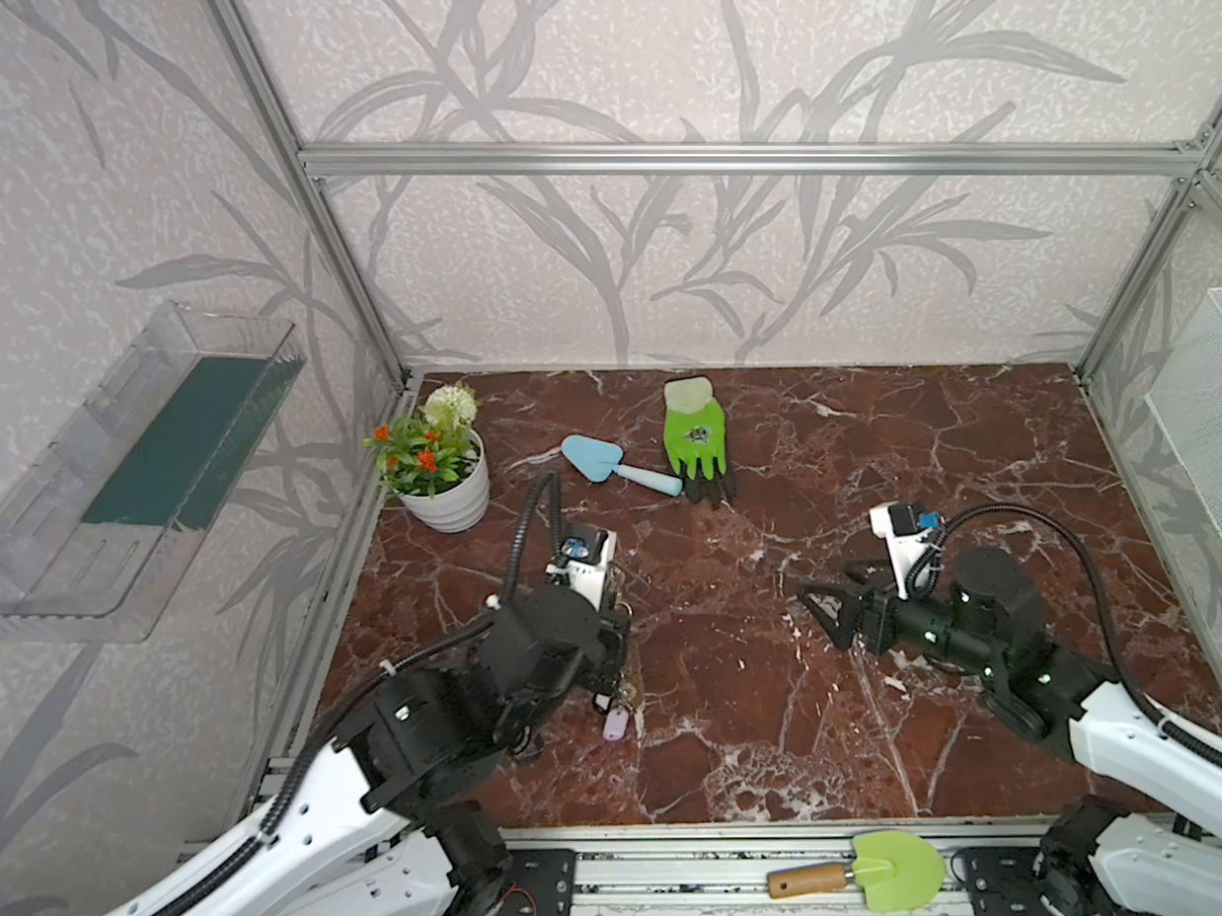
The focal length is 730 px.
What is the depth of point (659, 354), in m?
1.25
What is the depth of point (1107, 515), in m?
1.05
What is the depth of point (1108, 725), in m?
0.55
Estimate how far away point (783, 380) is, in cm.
122.1
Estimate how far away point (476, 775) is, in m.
0.49
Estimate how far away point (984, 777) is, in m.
0.82
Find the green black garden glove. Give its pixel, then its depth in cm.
(695, 419), 115.5 cm
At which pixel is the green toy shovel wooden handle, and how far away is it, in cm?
(900, 860), 76.0 cm
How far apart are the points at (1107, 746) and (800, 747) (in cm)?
37.7
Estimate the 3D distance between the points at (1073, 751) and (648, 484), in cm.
64.8
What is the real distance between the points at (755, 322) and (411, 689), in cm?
83.7
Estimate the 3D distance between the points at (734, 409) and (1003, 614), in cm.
63.8
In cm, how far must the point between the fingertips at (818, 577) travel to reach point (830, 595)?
9.1
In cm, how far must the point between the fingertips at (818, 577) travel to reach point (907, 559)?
11.0
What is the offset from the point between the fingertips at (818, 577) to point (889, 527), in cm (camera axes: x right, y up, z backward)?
5.9, 6.4, 7.2
